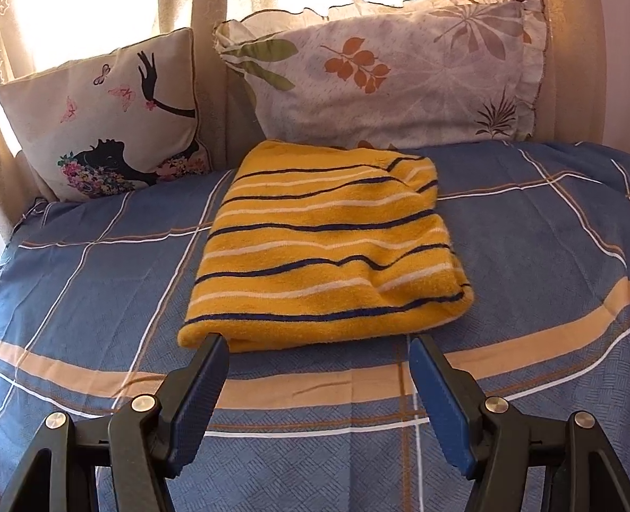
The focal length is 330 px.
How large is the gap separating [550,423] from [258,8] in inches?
20.23

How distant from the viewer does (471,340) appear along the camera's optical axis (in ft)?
0.694

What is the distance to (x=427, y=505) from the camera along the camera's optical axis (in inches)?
5.22

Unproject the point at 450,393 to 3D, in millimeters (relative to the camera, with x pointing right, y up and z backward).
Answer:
(37, -38, -78)

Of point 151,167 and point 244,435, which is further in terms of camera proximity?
point 151,167

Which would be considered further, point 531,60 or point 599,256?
point 531,60

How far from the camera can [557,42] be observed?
1.075 feet

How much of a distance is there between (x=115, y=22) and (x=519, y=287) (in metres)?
0.636

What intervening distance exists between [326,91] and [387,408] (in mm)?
383

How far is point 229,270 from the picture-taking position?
0.248m

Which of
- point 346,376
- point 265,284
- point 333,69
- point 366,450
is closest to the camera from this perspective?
point 366,450

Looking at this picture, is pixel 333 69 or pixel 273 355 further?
pixel 333 69

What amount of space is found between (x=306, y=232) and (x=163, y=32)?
39.5cm

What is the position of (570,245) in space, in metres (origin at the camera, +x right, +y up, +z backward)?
(0.252, 0.009, -0.251)

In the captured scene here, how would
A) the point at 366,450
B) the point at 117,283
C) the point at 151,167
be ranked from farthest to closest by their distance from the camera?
the point at 151,167 → the point at 117,283 → the point at 366,450

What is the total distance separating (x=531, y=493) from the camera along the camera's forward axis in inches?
4.69

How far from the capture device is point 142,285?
310 mm

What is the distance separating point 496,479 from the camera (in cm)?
4.8

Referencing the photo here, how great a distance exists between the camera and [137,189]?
0.485 meters

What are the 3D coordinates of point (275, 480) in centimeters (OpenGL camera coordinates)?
(-2.3, -13.0, -15.6)

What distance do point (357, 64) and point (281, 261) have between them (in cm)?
29.4

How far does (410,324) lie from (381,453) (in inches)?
3.39

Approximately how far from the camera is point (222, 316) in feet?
0.705
